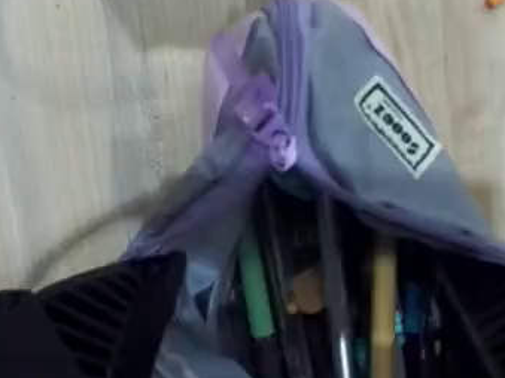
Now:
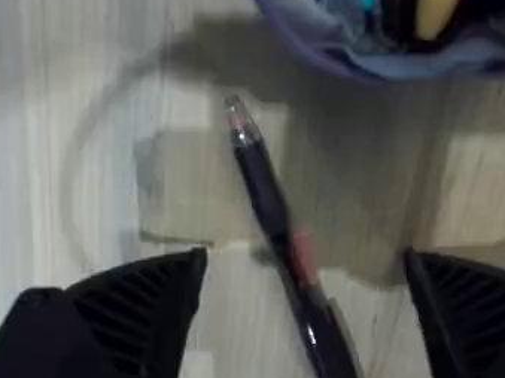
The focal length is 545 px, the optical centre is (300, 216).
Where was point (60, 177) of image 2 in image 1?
out of view
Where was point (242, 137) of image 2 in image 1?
out of view
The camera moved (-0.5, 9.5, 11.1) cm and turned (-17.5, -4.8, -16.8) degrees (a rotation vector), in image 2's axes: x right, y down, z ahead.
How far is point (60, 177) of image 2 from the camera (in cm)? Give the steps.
Same point in image 1: out of view, so can't triangulate
Estimated depth ≈ 21.3 cm
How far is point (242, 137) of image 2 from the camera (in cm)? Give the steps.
Same point in image 1: out of view, so can't triangulate
Estimated depth ≈ 19.7 cm
